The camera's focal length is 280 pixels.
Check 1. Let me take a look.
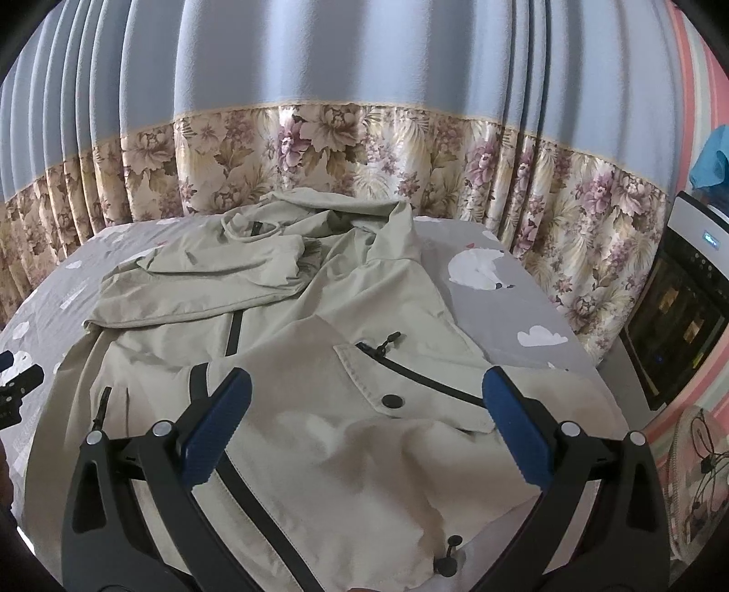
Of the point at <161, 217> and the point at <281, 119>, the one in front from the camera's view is the point at <281, 119>.
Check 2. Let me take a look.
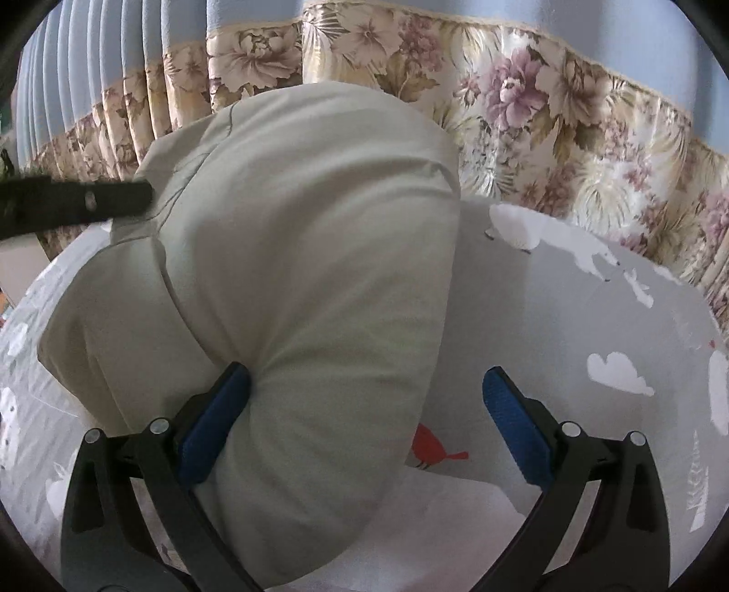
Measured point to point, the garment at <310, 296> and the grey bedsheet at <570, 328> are 7.3 inches apart.
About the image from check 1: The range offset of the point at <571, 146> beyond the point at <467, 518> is 16.2 inches.
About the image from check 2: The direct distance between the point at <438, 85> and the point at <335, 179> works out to 14.0 inches.
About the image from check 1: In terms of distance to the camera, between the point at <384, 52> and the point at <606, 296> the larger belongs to the point at <606, 296>.
